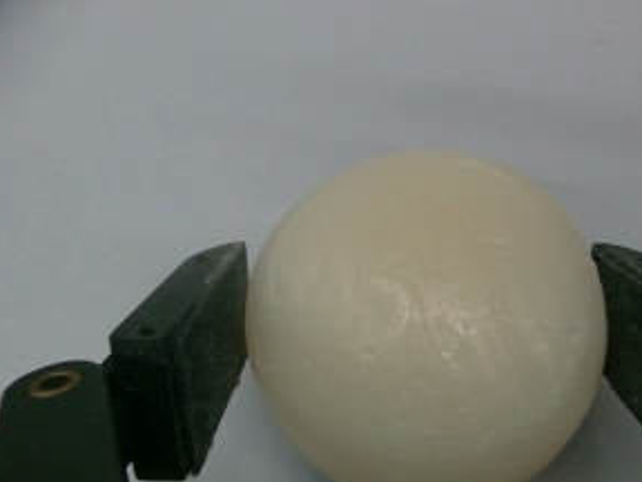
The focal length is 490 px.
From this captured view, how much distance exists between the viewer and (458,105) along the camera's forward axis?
5.53 inches

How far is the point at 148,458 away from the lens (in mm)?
70

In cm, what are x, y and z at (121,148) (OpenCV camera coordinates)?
(-6.3, -2.9, 16.3)

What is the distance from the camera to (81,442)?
0.057 meters

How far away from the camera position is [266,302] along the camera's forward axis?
0.084 meters

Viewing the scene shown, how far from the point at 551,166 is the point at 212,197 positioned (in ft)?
0.316

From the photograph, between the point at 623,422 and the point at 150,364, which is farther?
the point at 623,422

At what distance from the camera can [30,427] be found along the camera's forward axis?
6.0 cm

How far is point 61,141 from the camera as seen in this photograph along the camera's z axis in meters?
0.170

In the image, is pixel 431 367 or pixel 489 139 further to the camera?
pixel 489 139

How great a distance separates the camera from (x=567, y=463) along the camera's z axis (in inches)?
3.80

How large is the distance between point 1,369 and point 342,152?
0.108 m

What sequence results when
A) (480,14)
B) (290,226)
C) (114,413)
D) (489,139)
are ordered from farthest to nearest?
(480,14)
(489,139)
(290,226)
(114,413)

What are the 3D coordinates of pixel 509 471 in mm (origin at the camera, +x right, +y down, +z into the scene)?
(27, 33, 67)

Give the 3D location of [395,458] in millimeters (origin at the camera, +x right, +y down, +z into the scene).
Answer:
(11, 31, 69)

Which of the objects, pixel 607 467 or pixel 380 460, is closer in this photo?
pixel 380 460

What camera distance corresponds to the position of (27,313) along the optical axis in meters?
0.143

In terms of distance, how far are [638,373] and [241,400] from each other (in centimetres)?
7.8

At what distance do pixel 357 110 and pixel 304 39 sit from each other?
38 mm

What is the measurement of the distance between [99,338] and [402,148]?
0.097 m

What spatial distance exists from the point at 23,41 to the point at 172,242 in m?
0.119

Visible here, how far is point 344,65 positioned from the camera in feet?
0.515

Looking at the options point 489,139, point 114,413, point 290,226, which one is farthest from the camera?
point 489,139
